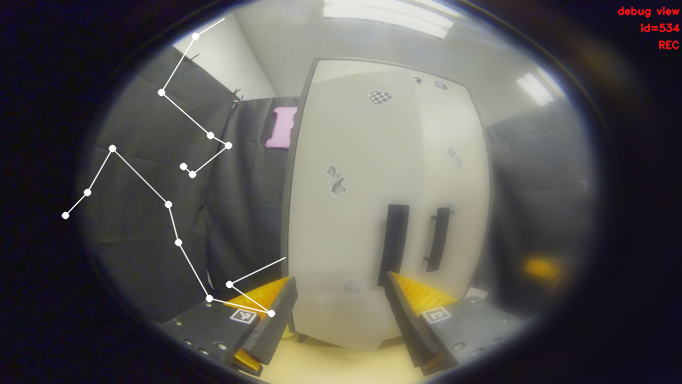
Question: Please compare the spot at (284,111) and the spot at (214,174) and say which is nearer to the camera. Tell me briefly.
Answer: The spot at (214,174), by the look of it.

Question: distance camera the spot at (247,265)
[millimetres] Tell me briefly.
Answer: 813 millimetres, roughly.

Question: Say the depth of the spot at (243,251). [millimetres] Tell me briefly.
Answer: It's about 815 millimetres away.

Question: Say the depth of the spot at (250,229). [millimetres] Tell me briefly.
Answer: The camera is 841 millimetres from the spot at (250,229).

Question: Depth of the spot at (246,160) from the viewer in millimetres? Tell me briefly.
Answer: Somewhere near 889 millimetres.

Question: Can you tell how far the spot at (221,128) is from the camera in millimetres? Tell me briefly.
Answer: Maybe 837 millimetres.

